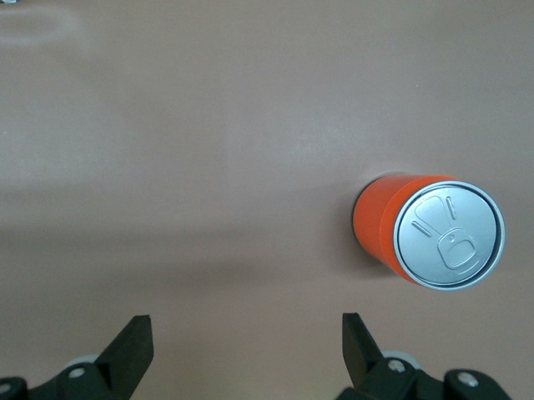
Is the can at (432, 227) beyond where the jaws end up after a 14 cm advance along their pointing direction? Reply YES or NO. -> YES
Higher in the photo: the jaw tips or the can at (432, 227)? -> the can at (432, 227)
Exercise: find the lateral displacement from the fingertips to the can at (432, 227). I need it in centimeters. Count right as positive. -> +25.3
